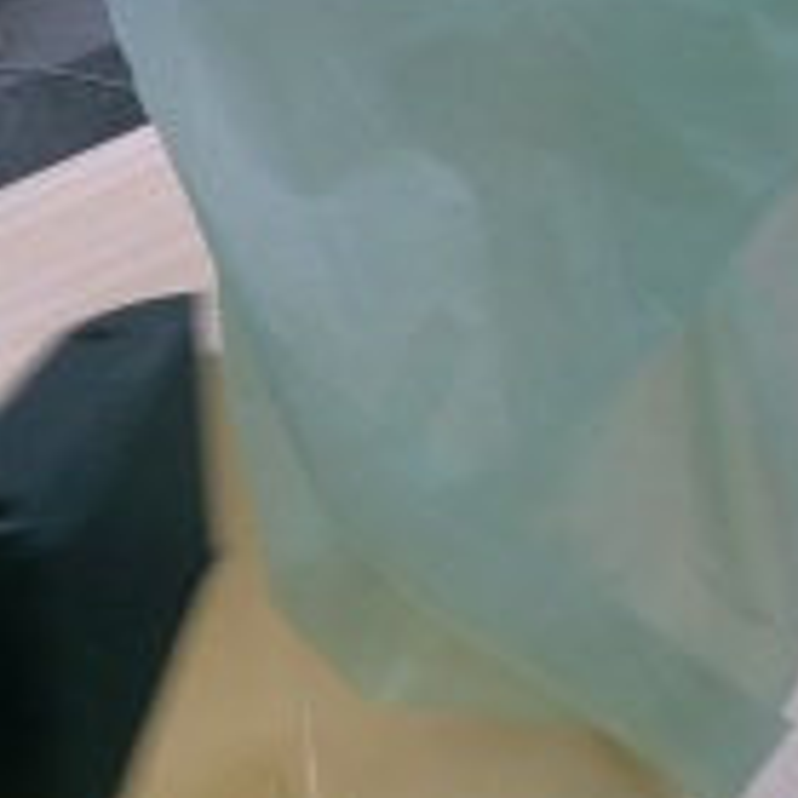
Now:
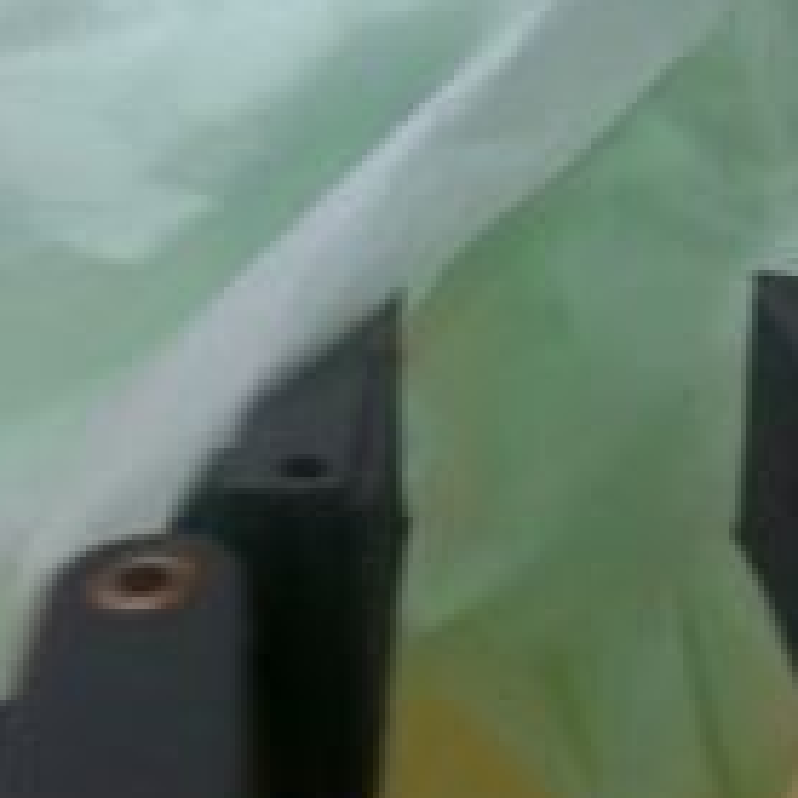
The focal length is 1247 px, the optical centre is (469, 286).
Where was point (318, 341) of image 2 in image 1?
moved
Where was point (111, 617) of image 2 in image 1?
on the gripper
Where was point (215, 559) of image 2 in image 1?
on the gripper
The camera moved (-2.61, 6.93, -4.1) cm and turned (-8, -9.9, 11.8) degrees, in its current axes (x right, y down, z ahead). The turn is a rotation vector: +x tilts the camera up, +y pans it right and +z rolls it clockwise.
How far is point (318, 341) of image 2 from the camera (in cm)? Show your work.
Match in image 1: it moved, so can't triangulate
Depth ≈ 9.7 cm
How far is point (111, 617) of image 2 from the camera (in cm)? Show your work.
Match in image 1: it moves with the camera, so can't triangulate
Depth ≈ 6.7 cm
